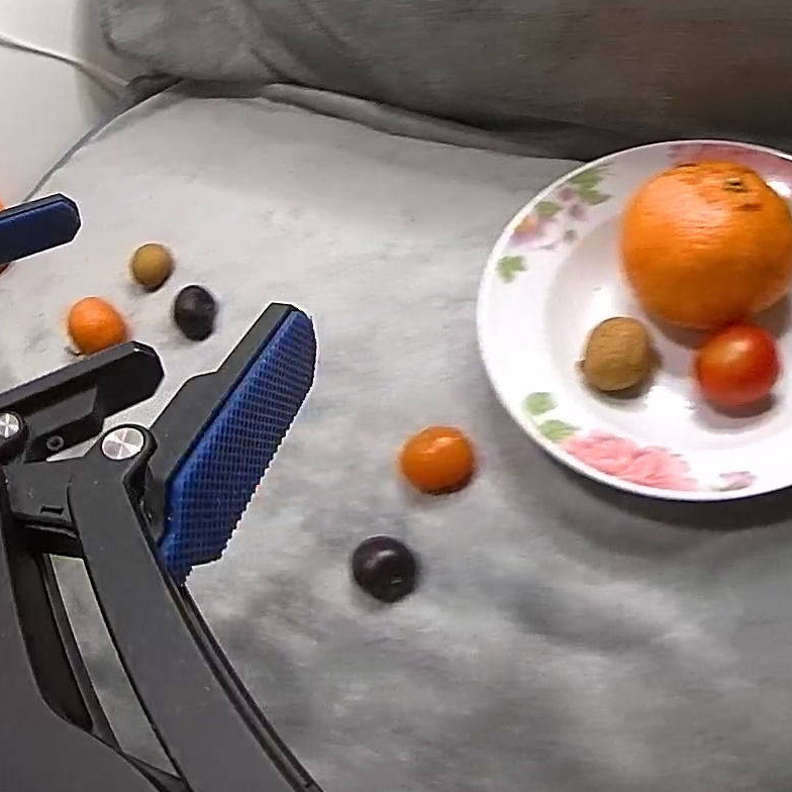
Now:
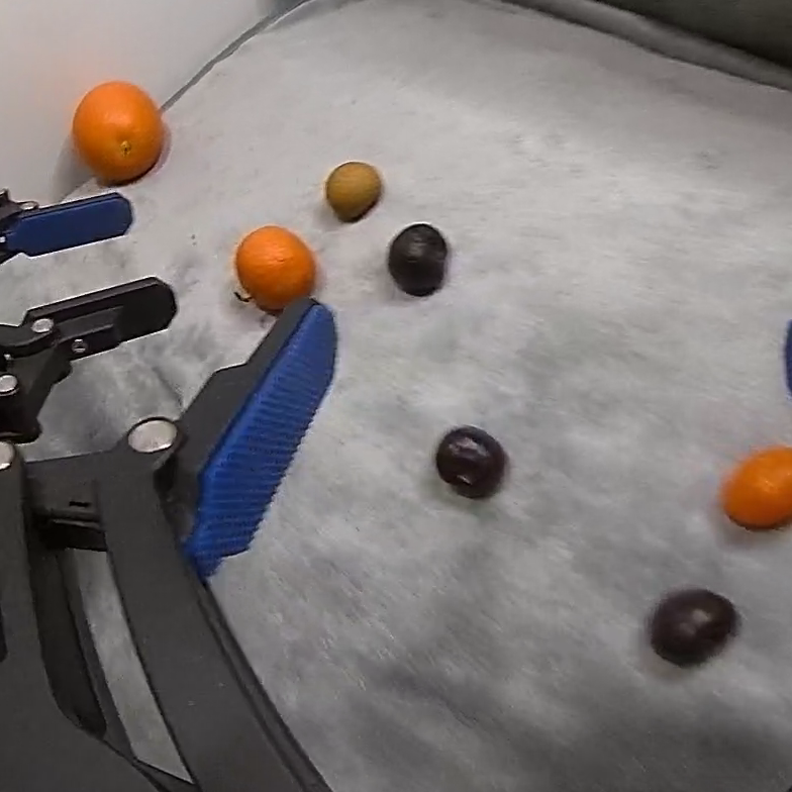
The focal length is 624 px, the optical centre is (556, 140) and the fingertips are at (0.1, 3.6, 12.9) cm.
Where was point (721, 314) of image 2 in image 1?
[409, 333]
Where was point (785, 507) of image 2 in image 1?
[449, 473]
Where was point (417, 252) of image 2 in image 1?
[190, 307]
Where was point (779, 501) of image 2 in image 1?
[441, 468]
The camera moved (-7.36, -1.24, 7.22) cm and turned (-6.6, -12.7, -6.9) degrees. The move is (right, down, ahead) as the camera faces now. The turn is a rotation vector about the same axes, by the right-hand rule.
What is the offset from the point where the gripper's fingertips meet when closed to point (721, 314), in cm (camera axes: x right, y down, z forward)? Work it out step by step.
Match in image 1: (409, 333)
Lens distortion: too large to triangulate
Depth: about 21.4 cm
Right of the camera: about 6.0 cm
Down from the camera: about 6.3 cm
Offset = (right, down, depth) - fingertips = (6.0, 6.3, 21.4) - (0.1, 3.6, 12.9) = (5.9, 2.7, 8.5) cm
Is that point where the fingertips would close? no
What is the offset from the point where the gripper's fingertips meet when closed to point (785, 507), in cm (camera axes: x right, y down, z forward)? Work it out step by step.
Match in image 1: (449, 473)
Lens distortion: too large to triangulate
Depth: about 14.7 cm
Right of the camera: about 6.6 cm
Down from the camera: about 10.5 cm
Offset = (right, down, depth) - fingertips = (6.6, 10.5, 14.7) - (0.1, 3.6, 12.9) = (6.5, 6.9, 1.8) cm
Is that point where the fingertips would close? no
